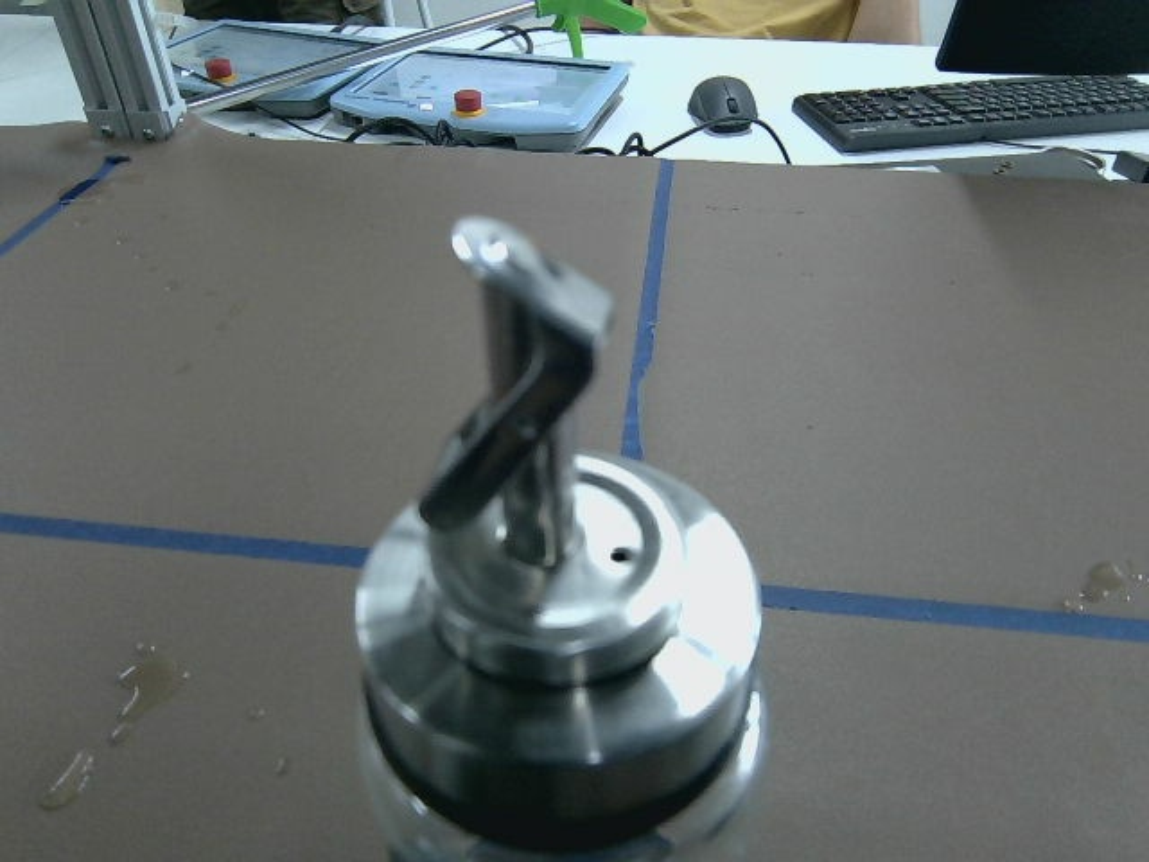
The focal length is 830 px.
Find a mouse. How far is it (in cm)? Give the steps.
Position in the image: (720, 99)
Edge pixels: (689, 114), (753, 98)
Apparent size = sqrt((753 - 689)^2 + (114 - 98)^2) = 66 px
Actual size: about 7.4 cm
Distance = focal length * actual size / apparent size = 830 * 7.4 / 66 = 93.1 cm
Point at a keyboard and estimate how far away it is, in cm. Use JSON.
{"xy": [995, 108], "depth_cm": 93.4}
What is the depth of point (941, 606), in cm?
30.7
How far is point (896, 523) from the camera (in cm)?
33.9
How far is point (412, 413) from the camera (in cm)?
39.1
